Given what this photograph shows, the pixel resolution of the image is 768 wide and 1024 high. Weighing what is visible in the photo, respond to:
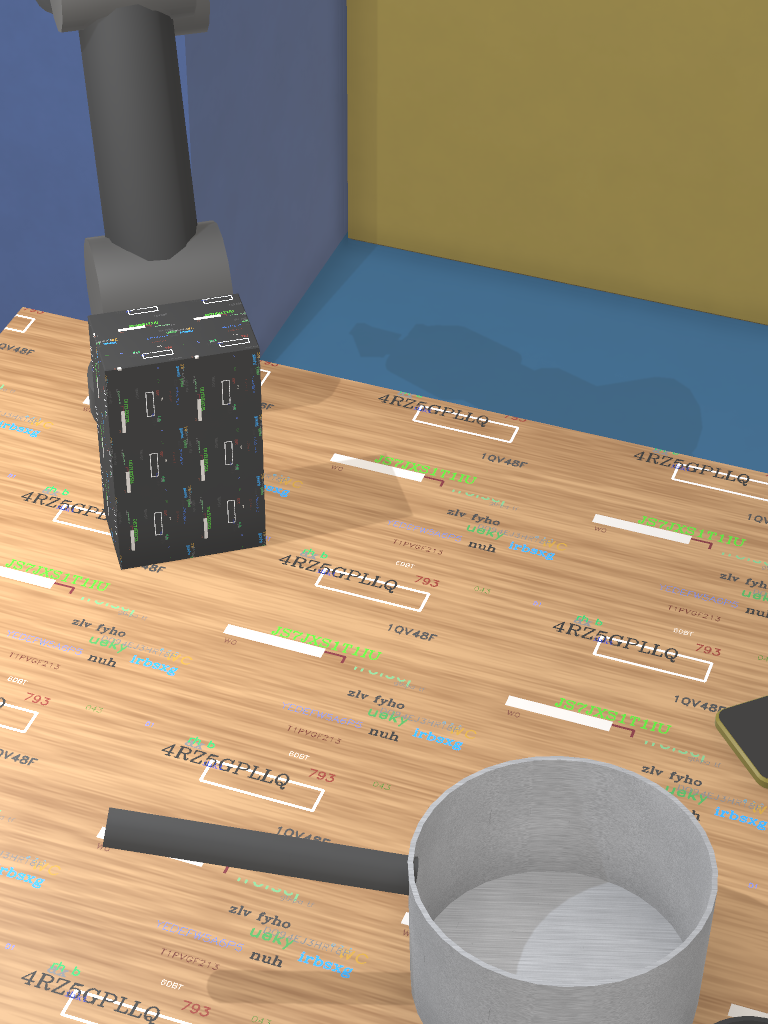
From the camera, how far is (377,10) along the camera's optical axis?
2940 mm

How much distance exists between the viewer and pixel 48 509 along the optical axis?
176.4 centimetres

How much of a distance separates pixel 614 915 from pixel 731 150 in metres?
1.58

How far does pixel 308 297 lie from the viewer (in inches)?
120.54

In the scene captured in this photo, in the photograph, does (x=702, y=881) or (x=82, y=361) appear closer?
(x=702, y=881)

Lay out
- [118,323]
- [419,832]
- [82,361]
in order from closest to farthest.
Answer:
[419,832]
[118,323]
[82,361]

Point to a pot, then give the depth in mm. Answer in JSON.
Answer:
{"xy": [515, 892], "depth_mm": 1485}

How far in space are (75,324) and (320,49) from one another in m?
1.06

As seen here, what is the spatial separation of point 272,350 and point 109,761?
1.45 metres

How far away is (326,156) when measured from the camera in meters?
3.02

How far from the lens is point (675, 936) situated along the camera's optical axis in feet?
4.79

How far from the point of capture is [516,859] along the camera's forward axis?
1.49 m

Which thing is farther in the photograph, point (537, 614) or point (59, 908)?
point (537, 614)

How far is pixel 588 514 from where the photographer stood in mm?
1762

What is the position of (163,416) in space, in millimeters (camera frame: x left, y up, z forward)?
(144, 62, 1642)

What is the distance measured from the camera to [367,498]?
5.824ft

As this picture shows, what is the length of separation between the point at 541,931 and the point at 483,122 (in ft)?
5.50

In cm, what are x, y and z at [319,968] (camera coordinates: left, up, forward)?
(3.7, -26.2, 144.5)
